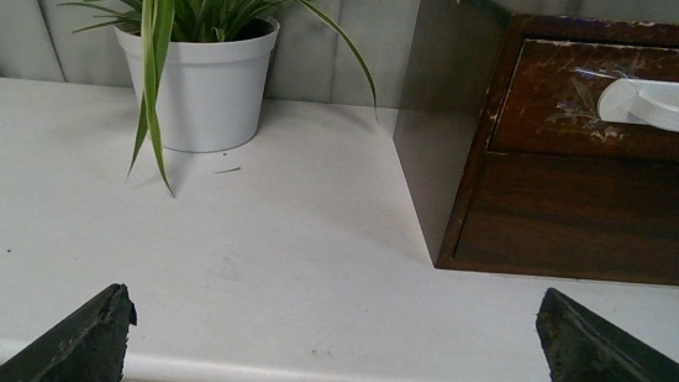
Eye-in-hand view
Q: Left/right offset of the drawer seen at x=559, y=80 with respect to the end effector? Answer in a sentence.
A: Compared with the fingertips, the drawer seen at x=559, y=80 sits off to the side by 6.8 inches right.
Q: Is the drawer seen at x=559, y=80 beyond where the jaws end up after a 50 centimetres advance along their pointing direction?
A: No
